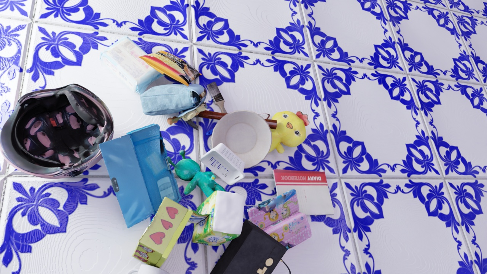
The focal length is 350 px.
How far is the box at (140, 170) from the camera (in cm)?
91.2
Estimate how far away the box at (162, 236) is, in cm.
83.8
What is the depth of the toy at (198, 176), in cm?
100.3
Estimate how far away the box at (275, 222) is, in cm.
101.9
